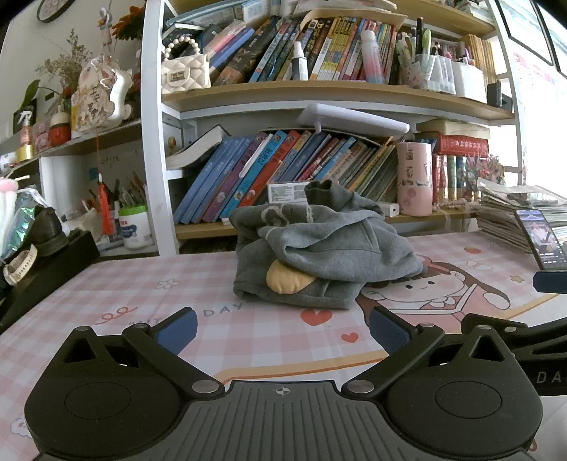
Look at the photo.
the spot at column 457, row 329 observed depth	21.9 cm
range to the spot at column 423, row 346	7.1 cm
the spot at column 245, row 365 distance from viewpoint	21.1 cm
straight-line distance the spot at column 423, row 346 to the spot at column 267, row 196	52.4 cm
